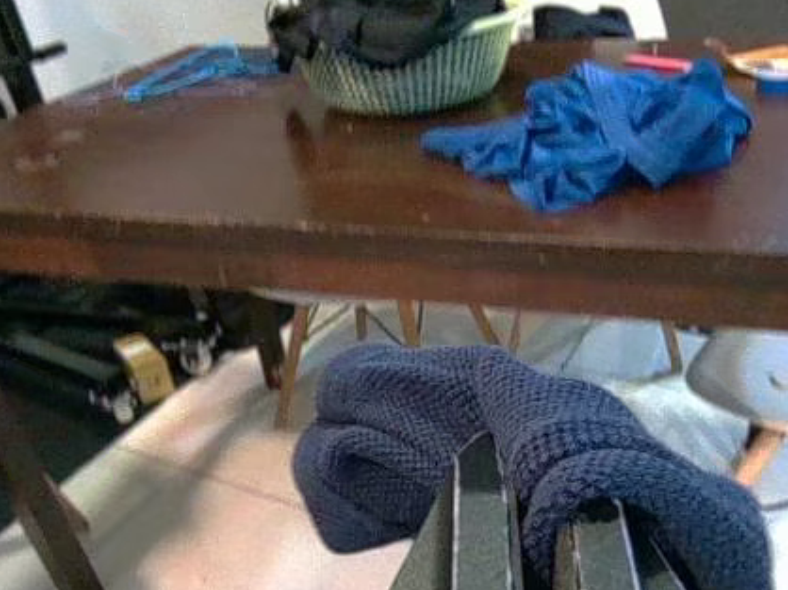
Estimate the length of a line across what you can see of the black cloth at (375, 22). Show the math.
Real size ≈ 21.4 cm
Edge pixels: (268, 27), (477, 18)
Apparent size = √((477 - 268)² + (27 - 18)²) = 209 px
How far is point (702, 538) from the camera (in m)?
0.08
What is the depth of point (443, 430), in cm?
12.5
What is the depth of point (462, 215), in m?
0.57
